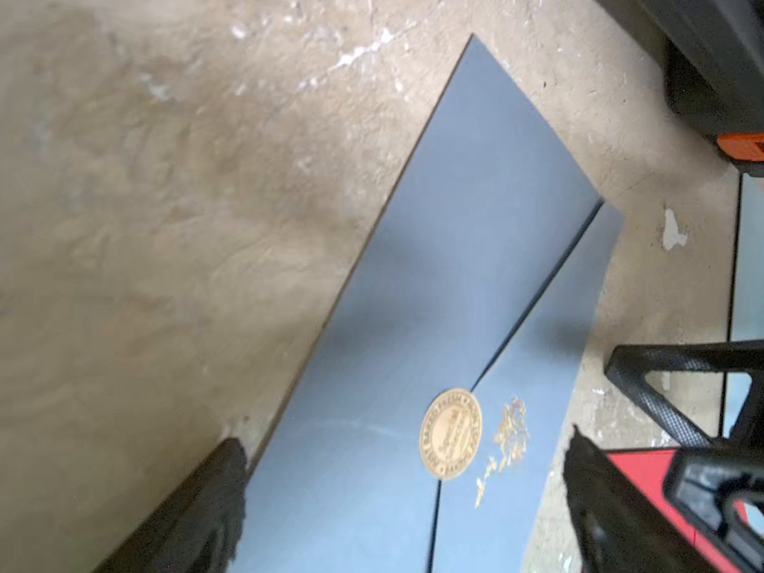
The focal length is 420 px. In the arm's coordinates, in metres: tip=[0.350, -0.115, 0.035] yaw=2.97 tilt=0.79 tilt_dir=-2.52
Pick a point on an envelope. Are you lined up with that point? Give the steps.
Envelope: pixel (475, 284)
Spot straight below the gripper: (359, 426)
Offset right in the image ≈ 0.043 m
Offset up in the image ≈ 0.034 m
Image right, in the arm's axes = (cos(yaw), sin(yaw)) = (cos(2.97), sin(2.97)) = (-0.985, 0.171)
Image up, in the arm's axes = (-sin(yaw), cos(yaw)) = (-0.171, -0.985)
Move = offset right × image right + offset up × image up = 0.043 × (-0.985, 0.171) + 0.034 × (-0.171, -0.985) = (-0.048, -0.026) m
Target = tip + move = (0.350, -0.115) + (-0.048, -0.026) = (0.302, -0.141) m
Distance to move = √((-0.048)² + (-0.026)²) = 0.055 m
Lined up (within 0.02 m)? 0.055 ≥ 0.02, so no
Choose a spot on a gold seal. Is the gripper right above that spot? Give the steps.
Gold seal: pixel (450, 436)
Spot straight below the gripper: (359, 426)
Offset right in the image ≈ 0.032 m
Offset up in the image ≈ -0.011 m
Image right, in the arm's axes = (cos(yaw), sin(yaw)) = (cos(2.97), sin(2.97)) = (-0.985, 0.171)
Image up, in the arm's axes = (-sin(yaw), cos(yaw)) = (-0.171, -0.985)
Move = offset right × image right + offset up × image up = 0.032 × (-0.985, 0.171) + (-0.011) × (-0.171, -0.985) = (-0.030, 0.016) m
Target = tip + move = (0.350, -0.115) + (-0.030, 0.016) = (0.320, -0.099) m
Distance to move = √((-0.030)² + 0.016²) = 0.034 m
Lined up (within 0.02 m)? 0.034 ≥ 0.02, so no
